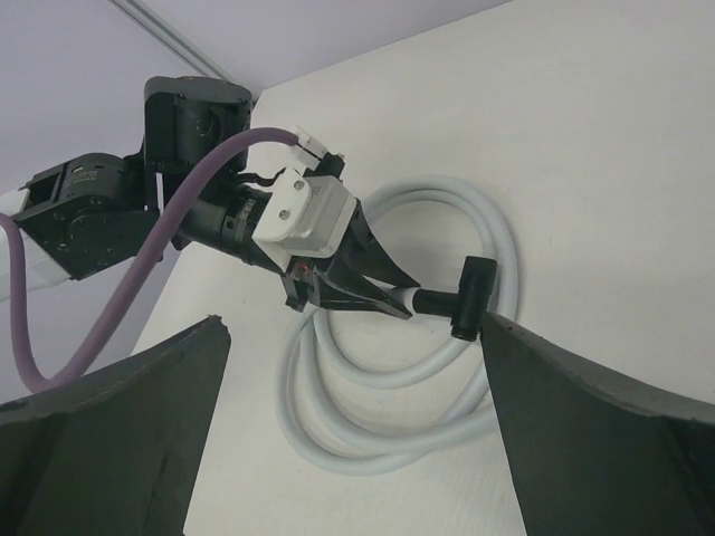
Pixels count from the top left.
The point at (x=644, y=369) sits 27.4 cm from the camera.
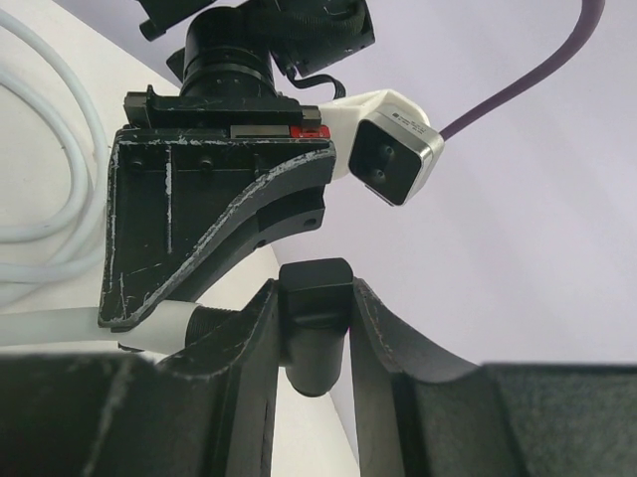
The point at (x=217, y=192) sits 17.7 cm from the camera.
